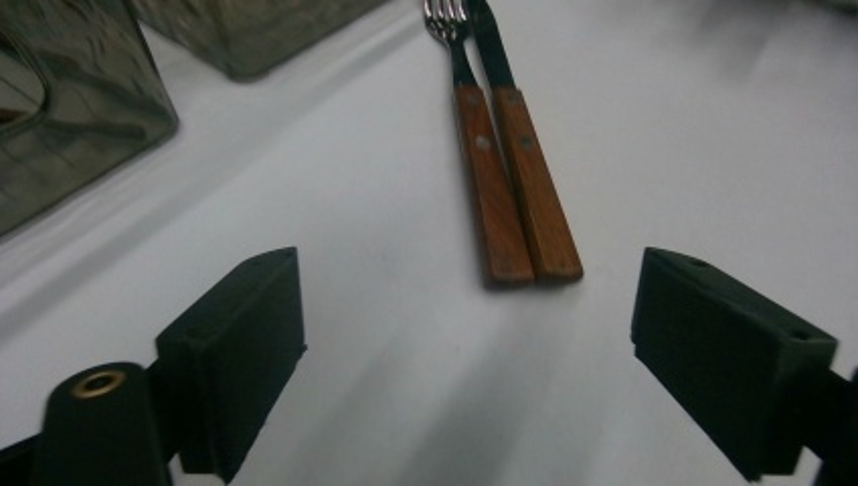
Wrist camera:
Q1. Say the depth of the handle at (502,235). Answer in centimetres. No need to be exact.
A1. 15

